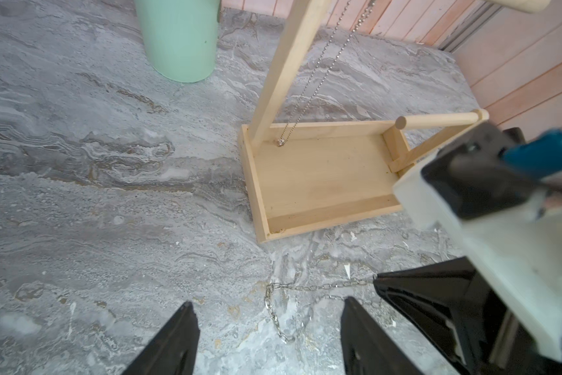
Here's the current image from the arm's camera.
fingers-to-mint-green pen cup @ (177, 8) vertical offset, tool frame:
Up by 14.0 cm
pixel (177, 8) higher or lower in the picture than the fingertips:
Higher
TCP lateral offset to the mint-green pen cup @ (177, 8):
Left by 10.2 cm
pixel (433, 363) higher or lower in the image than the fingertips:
Lower
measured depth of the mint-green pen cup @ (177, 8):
24.5 cm
